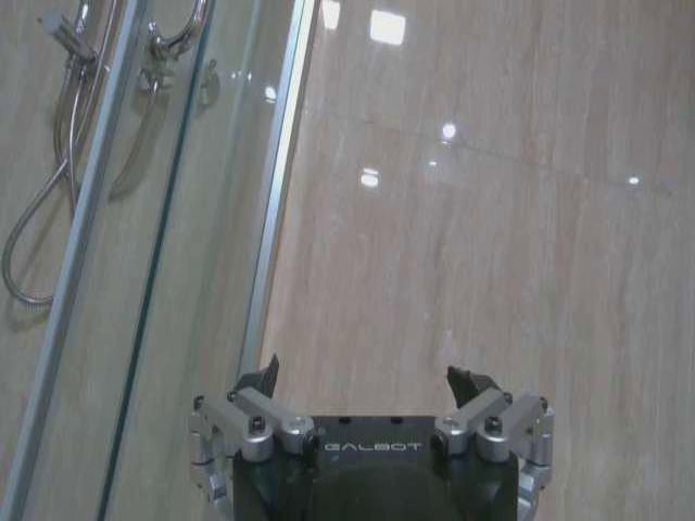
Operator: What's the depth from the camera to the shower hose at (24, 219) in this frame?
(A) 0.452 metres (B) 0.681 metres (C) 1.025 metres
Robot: B
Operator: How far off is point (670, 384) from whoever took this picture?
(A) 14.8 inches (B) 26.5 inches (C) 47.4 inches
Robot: B
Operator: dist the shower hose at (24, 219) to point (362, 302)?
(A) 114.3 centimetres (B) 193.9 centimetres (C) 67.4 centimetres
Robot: C
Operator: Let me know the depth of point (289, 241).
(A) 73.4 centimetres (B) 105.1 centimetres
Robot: A
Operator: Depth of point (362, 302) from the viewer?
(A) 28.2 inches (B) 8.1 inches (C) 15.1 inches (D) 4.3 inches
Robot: A
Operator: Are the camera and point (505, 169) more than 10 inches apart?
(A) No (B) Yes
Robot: B
